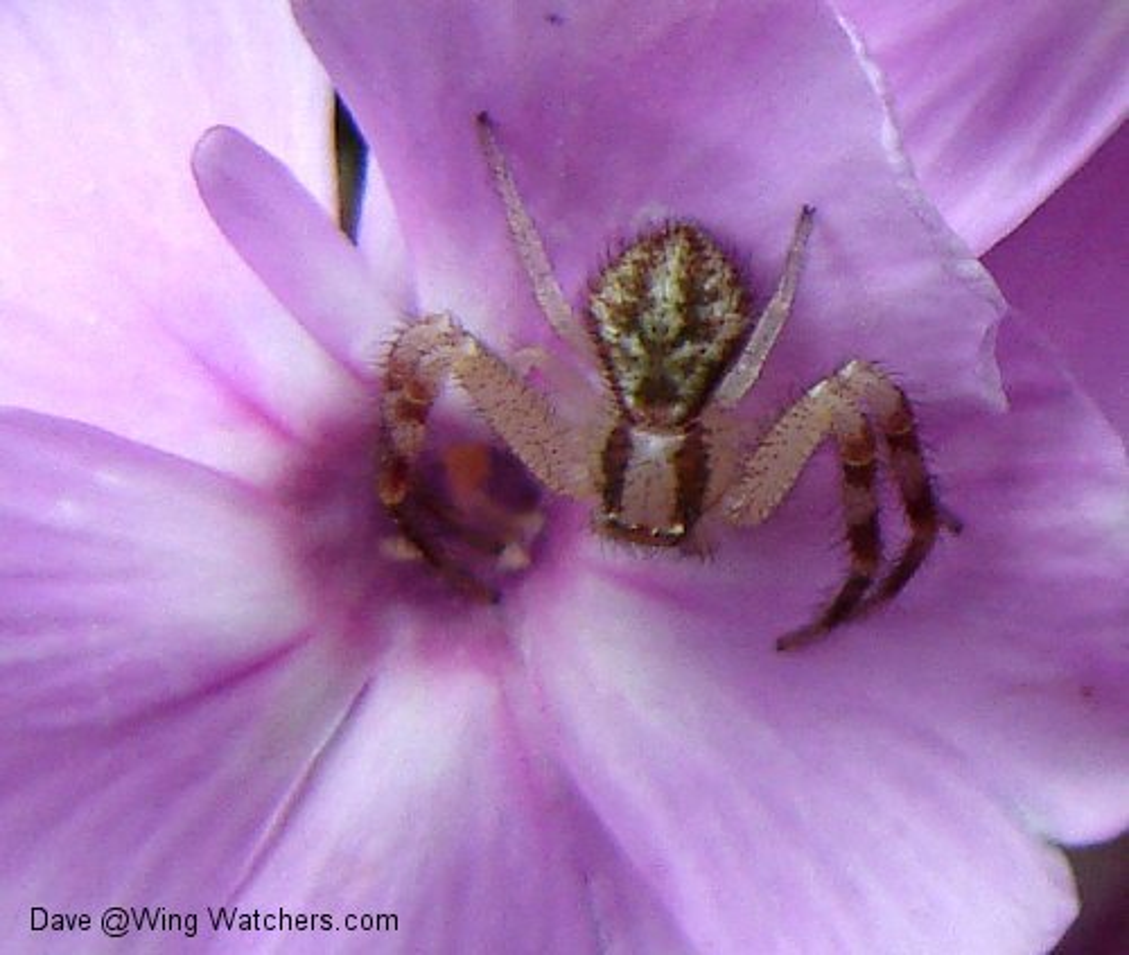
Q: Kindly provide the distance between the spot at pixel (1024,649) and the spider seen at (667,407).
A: Just about 0.3 inches.
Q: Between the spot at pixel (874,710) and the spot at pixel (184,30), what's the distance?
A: Close to 0.7 inches.
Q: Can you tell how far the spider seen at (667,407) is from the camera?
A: Roughly 2.4 inches.
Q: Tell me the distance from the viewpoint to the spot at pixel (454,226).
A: Roughly 2.3 inches from the viewpoint.
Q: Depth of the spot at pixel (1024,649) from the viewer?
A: Looks like 2.3 inches.
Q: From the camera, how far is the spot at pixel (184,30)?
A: About 2.3 inches from the camera.
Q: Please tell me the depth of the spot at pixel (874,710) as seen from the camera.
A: 2.3 inches or so.
